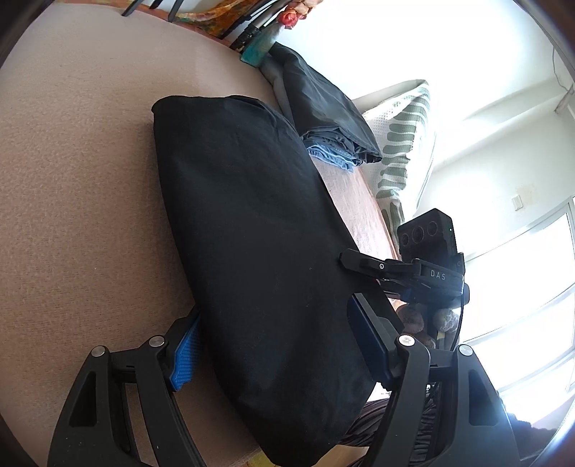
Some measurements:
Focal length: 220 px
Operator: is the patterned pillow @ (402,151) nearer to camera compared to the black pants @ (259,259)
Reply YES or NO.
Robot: NO
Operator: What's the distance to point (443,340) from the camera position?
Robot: roughly 18.0 centimeters
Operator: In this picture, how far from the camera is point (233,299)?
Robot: roughly 10.9 centimeters
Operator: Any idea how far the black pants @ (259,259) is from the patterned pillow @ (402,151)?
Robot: roughly 72.4 centimeters
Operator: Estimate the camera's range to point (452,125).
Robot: roughly 86.9 centimeters
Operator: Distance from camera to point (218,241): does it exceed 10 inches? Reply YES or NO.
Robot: NO
